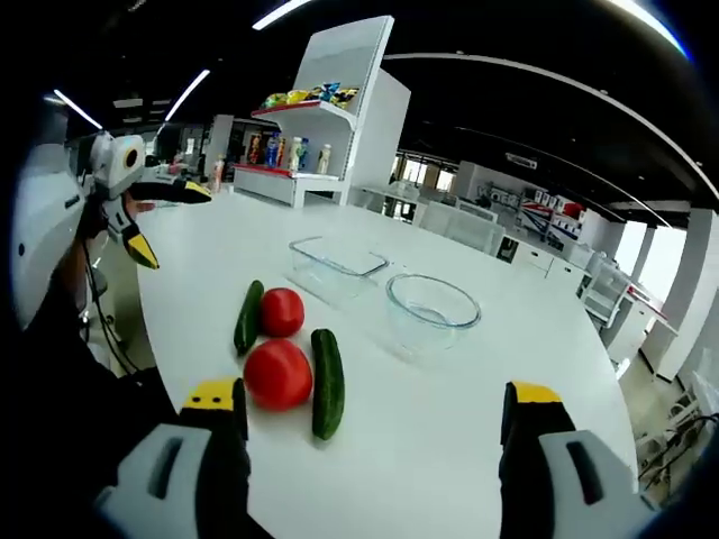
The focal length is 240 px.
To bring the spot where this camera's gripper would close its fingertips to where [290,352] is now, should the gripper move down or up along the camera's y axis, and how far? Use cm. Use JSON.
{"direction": "down", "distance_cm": 2.7}

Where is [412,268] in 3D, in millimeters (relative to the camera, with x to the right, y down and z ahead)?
(112, -3, 668)

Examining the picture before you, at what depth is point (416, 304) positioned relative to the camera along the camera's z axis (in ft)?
1.546

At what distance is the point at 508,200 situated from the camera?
6.190 meters

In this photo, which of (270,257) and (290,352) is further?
(270,257)

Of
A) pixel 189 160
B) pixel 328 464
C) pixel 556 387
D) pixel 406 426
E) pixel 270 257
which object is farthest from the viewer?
pixel 189 160

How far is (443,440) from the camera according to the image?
0.209 metres

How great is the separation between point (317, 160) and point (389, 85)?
2460mm

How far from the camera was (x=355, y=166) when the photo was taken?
9.429 ft

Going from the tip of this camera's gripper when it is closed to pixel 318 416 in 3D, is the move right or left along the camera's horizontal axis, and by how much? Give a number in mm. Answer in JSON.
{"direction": "left", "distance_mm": 65}

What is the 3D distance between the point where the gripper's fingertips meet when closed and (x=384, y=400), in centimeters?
16.4

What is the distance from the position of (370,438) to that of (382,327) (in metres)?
0.206

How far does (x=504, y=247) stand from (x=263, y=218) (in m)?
2.431

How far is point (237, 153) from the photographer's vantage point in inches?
222.15

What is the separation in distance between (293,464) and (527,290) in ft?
2.803

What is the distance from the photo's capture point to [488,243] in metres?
1.093

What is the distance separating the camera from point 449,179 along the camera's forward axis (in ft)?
22.085

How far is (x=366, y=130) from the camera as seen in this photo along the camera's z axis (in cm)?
272.2

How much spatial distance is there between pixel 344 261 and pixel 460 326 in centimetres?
30.2

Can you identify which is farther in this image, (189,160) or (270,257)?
(189,160)

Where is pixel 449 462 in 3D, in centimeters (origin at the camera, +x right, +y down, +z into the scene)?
(8.2, 20.6, 18.2)

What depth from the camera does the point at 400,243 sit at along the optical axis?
0.873 metres

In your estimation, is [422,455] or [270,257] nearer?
[422,455]

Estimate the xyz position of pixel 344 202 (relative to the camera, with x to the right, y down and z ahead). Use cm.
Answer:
(-17.3, -40.1, 136.5)

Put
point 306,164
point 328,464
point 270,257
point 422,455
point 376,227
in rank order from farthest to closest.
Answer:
point 306,164 → point 376,227 → point 270,257 → point 422,455 → point 328,464

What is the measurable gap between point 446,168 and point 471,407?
730.2 centimetres

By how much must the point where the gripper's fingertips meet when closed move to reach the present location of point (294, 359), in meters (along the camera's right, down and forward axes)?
(-0.089, 0.034, 0.086)
